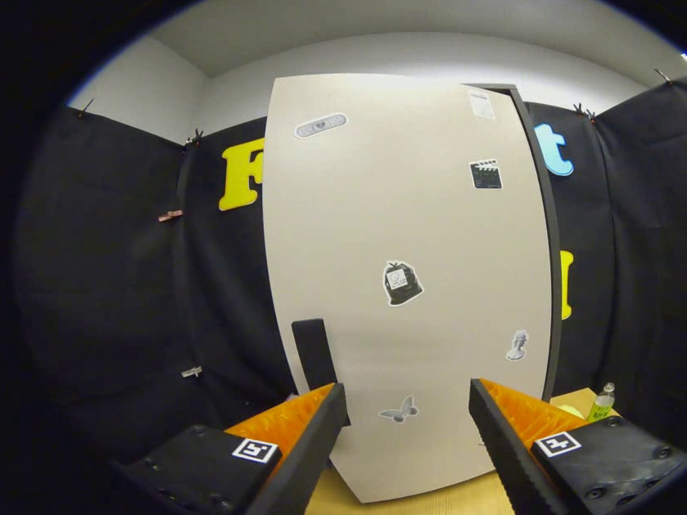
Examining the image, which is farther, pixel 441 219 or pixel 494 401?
pixel 441 219

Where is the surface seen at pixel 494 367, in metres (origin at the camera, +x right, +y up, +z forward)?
(0.205, -0.179, 0.304)

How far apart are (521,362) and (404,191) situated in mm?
326

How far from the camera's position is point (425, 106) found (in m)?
0.31

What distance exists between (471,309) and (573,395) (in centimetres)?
93.3

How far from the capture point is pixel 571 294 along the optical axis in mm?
804

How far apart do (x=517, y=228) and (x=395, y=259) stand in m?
0.18

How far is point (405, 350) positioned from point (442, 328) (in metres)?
0.06

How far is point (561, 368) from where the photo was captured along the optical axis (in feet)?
2.69

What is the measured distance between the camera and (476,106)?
0.31m

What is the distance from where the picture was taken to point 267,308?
84.6cm

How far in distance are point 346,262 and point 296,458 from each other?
0.817 feet

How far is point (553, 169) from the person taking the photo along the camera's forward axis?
78.7cm

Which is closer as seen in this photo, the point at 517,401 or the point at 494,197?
the point at 517,401

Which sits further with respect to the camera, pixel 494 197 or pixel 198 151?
pixel 198 151

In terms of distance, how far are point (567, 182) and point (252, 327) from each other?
54.12 inches

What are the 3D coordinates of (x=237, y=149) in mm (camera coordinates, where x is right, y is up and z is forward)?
(-434, 471, 907)

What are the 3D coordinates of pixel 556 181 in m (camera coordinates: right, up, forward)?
(0.834, 0.383, 0.797)

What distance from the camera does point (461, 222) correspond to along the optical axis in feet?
1.01

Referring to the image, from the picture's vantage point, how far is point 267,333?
83.7 centimetres

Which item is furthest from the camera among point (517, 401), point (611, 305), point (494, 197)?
point (611, 305)

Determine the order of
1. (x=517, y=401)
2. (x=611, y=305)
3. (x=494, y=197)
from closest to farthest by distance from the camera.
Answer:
(x=517, y=401) → (x=494, y=197) → (x=611, y=305)

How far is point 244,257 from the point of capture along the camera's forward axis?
87.5 centimetres
